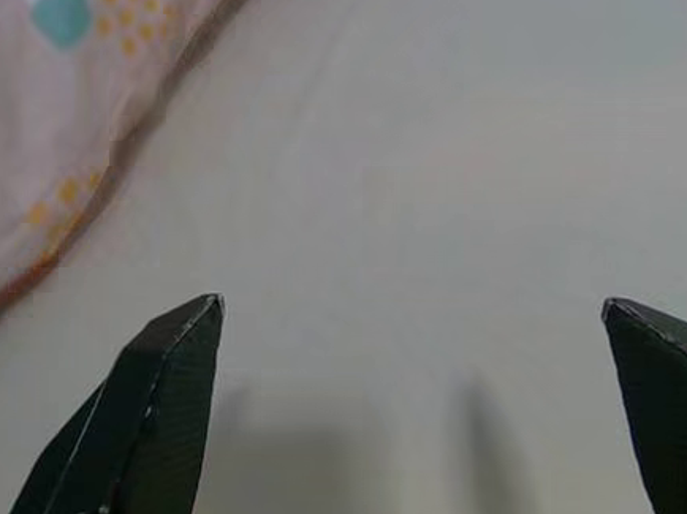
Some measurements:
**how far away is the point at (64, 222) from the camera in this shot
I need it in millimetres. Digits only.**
286

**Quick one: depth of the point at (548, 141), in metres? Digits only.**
0.261

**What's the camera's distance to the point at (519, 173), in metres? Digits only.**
0.253

